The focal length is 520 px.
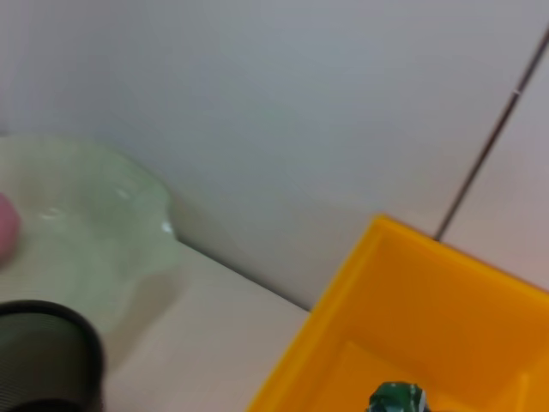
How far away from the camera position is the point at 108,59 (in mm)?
379

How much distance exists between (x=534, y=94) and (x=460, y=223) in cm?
9.2

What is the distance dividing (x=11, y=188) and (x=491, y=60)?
35.8 centimetres

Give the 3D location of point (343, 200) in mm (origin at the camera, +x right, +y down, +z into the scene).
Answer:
(42, -4, 344)

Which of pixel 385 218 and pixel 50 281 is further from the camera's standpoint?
pixel 50 281

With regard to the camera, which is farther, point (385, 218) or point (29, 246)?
point (29, 246)

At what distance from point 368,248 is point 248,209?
0.10m

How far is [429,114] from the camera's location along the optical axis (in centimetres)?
28.6

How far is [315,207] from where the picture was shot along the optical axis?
35.9 cm

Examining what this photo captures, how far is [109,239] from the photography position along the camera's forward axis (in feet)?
1.42

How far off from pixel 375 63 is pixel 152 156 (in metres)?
0.21

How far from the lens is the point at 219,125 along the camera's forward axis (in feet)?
1.18

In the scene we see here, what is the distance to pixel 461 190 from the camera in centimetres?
31.6

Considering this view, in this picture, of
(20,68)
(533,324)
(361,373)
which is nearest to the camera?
(533,324)

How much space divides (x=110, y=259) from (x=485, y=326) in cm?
28.5

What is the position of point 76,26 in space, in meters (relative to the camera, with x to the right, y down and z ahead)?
(-0.146, -0.130, 0.376)

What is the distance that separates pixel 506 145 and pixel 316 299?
19.3 centimetres

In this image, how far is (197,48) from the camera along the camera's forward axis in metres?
0.33

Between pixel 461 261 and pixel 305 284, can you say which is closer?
pixel 461 261

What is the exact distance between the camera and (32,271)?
402mm

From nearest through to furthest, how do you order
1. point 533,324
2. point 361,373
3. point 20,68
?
point 533,324 → point 361,373 → point 20,68

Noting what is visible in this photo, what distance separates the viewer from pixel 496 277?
1.075 feet

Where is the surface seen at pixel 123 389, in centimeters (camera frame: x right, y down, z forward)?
(-10.3, 12.0, 34.4)
